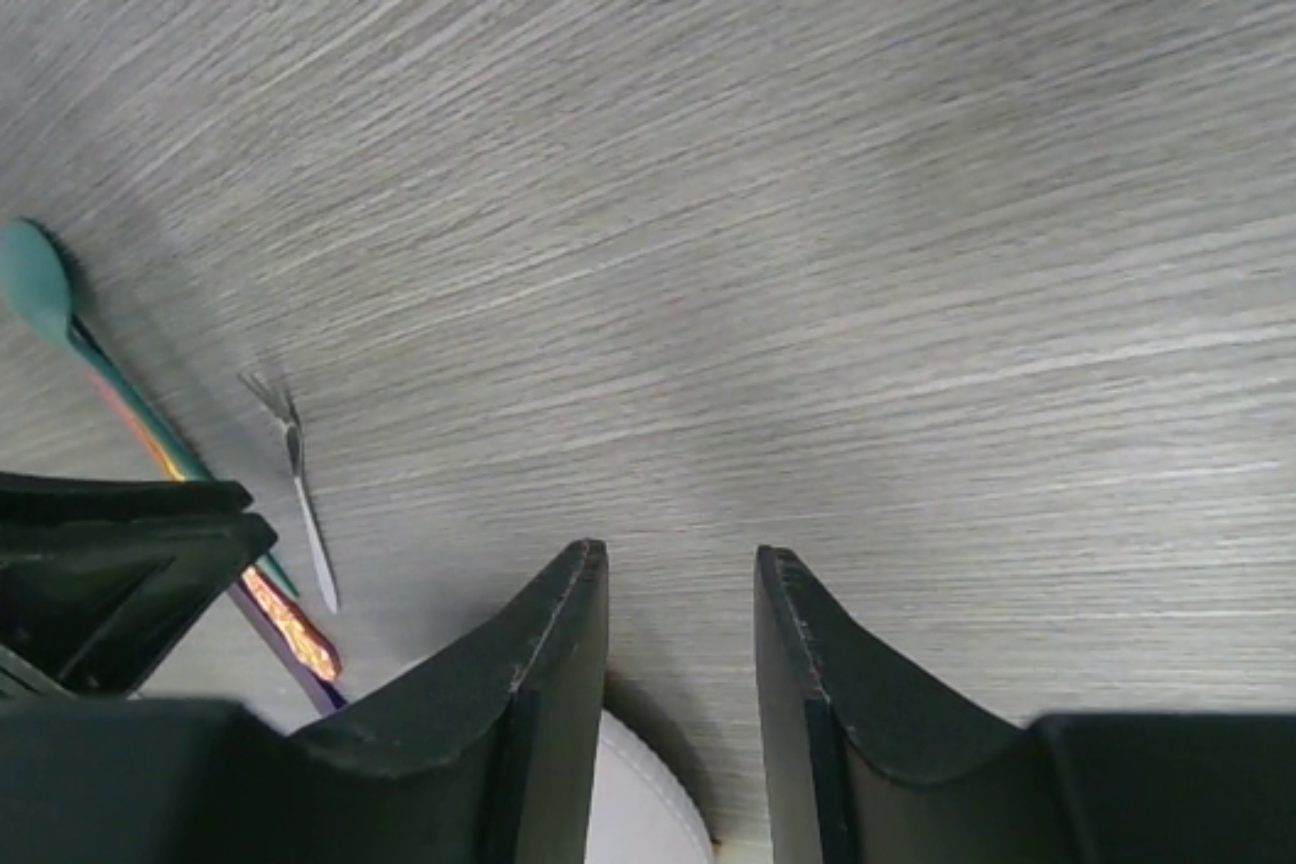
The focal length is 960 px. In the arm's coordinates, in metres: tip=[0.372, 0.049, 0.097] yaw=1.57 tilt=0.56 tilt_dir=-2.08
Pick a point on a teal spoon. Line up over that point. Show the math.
Teal spoon: at (30, 266)
Going straight down, the gripper lands at: (864, 336)
Error right in the picture ≈ -0.307 m
Error up in the picture ≈ -0.045 m, ignoring height (the point only appears above the landing spot because of the viewpoint)
Picture right, in the arm's axes = (cos(yaw), sin(yaw)) = (cos(1.57), sin(1.57)) = (0.001, 1.000)
Picture up, in the arm's axes = (-sin(yaw), cos(yaw)) = (-1.000, 0.001)
Move = error right * picture right + error up * picture up = -0.307 * (0.001, 1.000) + (-0.045) * (-1.000, 0.001) = (0.045, -0.307) m
Goal = tip + move = (0.372, 0.049) + (0.045, -0.307) = (0.417, -0.258) m
Distance to move = sqrt(0.045^2 + (-0.307)^2) = 0.310 m
Already lined up (within 0.02 m)? 0.310 >= 0.02, so no
